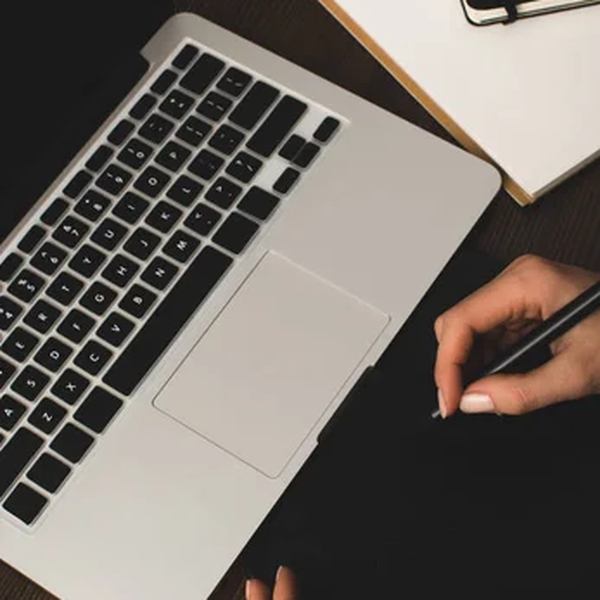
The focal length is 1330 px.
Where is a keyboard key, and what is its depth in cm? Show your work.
Location: (168, 320)
Edges: (114, 388), (220, 253)
Size in the image = √((220 - 114)² + (388 - 253)²) = 172 px
Physical size ≈ 9.1 cm
Distance = focal length × physical size / size in the image = 1330 × 9.1 / 172 = 70.4 cm
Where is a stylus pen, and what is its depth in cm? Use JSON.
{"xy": [568, 317], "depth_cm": 64.1}
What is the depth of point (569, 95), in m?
0.743
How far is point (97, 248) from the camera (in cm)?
71.7
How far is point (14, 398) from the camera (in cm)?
68.7
